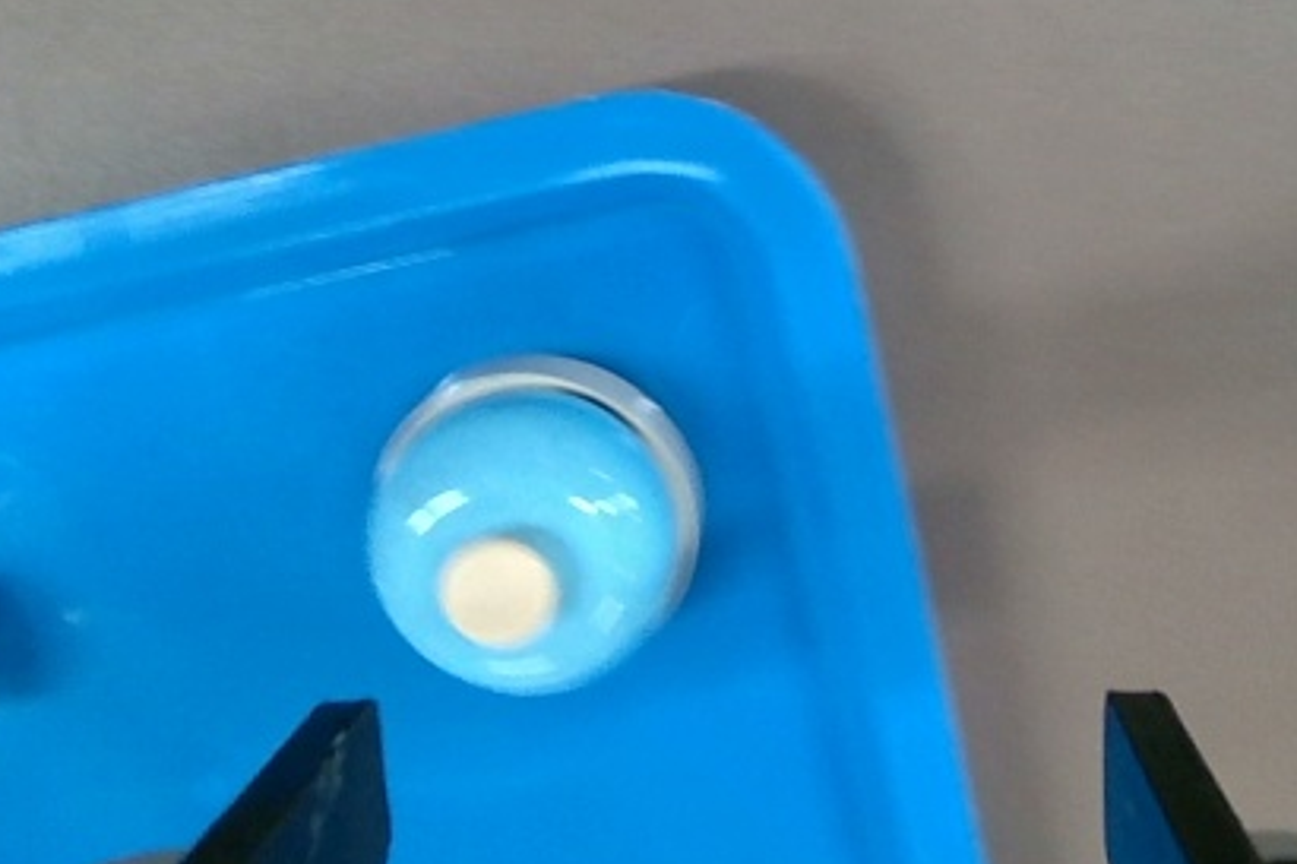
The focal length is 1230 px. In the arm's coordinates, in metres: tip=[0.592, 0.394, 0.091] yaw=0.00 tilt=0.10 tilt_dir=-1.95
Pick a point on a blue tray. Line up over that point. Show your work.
Blue tray: at (102, 425)
Going straight down, the gripper lands at: (781, 480)
Gap right in the image ≈ -0.141 m
Gap up in the image ≈ 0.010 m
Image right, in the arm's axes = (cos(yaw), sin(yaw)) = (cos(0.00), sin(0.00)) = (1.000, 0.000)
Image up, in the arm's axes = (-sin(yaw), cos(yaw)) = (0.000, 1.000)
Move = gap right × image right + gap up × image up = -0.141 × (1.000, 0.000) + 0.010 × (0.000, 1.000) = (-0.141, 0.010) m
Target = tip + move = (0.592, 0.394) + (-0.141, 0.010) = (0.451, 0.404) m
Length of the move = √((-0.141)² + 0.010²) = 0.141 m
Lined up already (within 0.02 m)? 0.141 ≥ 0.02, so no
